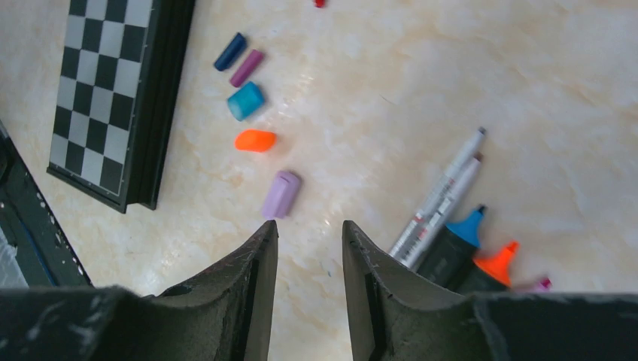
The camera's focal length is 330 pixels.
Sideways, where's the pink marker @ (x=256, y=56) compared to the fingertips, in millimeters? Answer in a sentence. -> Seen from the wrist camera, the pink marker @ (x=256, y=56) is offset from the fingertips by 54 mm to the left.
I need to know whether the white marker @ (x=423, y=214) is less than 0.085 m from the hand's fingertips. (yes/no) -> No.
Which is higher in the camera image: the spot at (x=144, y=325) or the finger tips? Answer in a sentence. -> The finger tips are higher in the camera image.
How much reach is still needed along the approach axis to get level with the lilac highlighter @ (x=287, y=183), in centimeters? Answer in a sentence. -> The forward offset of the lilac highlighter @ (x=287, y=183) from the gripper's fingertips along the tool axis is 10.3 cm.
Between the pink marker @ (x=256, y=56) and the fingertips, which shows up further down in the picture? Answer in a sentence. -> In the picture, the fingertips appear further down.
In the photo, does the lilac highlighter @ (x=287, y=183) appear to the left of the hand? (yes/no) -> Yes.
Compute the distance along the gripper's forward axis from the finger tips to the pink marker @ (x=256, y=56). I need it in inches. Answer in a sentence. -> Only counting the approach direction, the pink marker @ (x=256, y=56) is forward of the fingertip plane by 8.0 in.
